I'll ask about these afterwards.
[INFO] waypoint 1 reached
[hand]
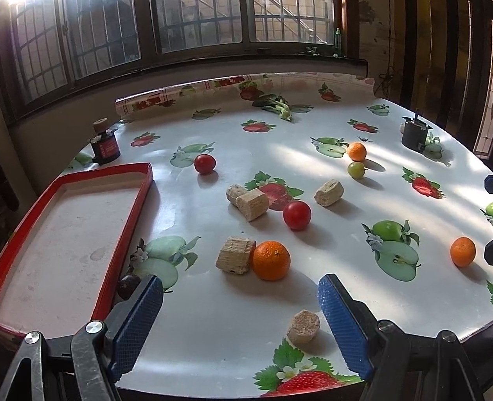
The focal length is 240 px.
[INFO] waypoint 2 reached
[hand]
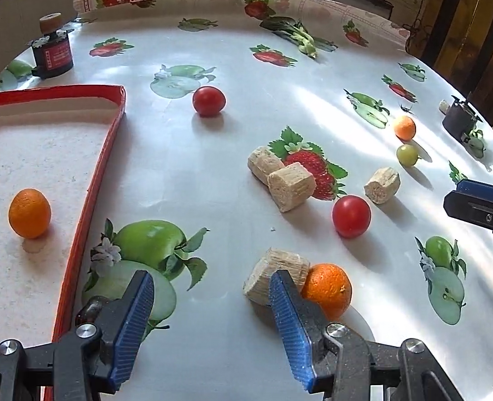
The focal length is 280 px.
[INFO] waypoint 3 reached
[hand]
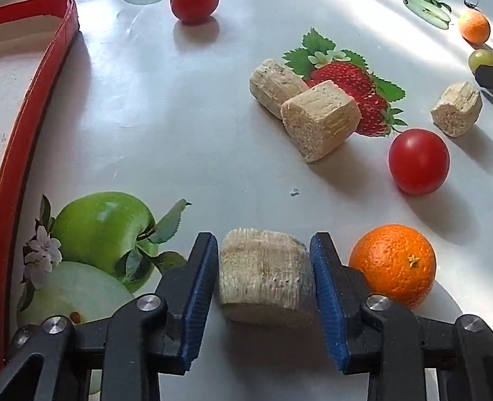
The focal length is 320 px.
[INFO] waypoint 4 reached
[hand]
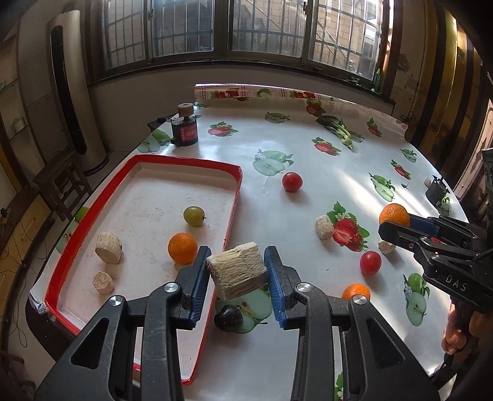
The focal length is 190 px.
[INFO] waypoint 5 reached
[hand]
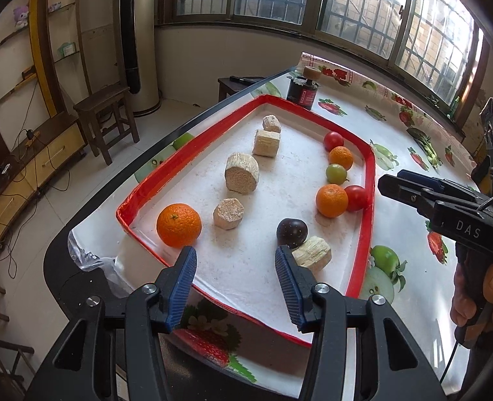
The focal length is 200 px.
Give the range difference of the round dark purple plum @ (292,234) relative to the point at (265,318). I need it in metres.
0.025

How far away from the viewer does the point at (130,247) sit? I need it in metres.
0.151

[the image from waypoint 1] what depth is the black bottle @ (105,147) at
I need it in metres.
0.439

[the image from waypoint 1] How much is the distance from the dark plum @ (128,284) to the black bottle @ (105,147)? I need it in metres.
0.362

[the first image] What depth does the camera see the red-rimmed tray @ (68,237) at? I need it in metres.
0.269

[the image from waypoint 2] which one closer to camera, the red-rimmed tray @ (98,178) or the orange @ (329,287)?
orange

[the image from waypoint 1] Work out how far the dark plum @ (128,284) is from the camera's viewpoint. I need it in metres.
0.196

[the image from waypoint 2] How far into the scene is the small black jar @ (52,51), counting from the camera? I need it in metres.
0.274

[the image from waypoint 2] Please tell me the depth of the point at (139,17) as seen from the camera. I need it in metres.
0.482

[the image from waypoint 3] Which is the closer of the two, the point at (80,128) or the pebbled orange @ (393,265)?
pebbled orange @ (393,265)

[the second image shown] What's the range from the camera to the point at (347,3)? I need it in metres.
1.103

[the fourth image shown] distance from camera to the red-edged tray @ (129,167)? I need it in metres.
0.303

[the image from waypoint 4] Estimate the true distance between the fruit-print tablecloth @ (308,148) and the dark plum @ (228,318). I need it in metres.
0.397

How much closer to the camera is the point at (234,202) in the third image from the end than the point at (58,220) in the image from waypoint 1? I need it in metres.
0.156

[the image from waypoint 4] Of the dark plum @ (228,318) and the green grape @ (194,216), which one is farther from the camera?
green grape

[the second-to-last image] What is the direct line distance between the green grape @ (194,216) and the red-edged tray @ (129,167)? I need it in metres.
0.176

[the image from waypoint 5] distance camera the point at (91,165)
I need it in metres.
1.153

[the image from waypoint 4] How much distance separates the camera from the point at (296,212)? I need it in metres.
0.277

